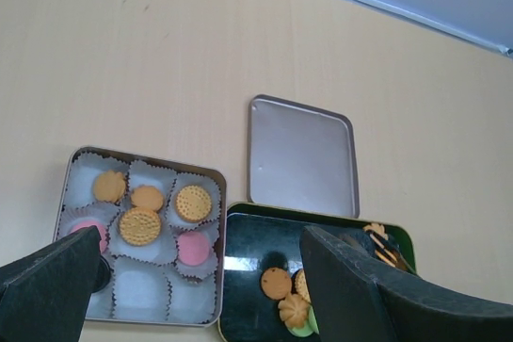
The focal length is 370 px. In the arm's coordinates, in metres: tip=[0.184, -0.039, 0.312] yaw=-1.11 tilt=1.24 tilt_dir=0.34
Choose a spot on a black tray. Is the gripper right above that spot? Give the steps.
Black tray: pixel (263, 234)
Going straight down, the gripper lands at: (128, 288)
Offset right in the image ≈ 0.174 m
Offset up in the image ≈ 0.076 m
Image right, in the arm's axes = (cos(yaw), sin(yaw)) = (cos(-1.11), sin(-1.11)) = (0.445, -0.896)
Image up, in the arm's axes = (-sin(yaw), cos(yaw)) = (0.896, 0.445)
Move = offset right × image right + offset up × image up = 0.174 × (0.445, -0.896) + 0.076 × (0.896, 0.445) = (0.146, -0.122) m
Target = tip + move = (0.184, -0.039) + (0.146, -0.122) = (0.330, -0.161) m
Length of the move = √(0.146² + (-0.122)²) = 0.190 m
Lined up (within 0.02 m)? 0.190 ≥ 0.02, so no
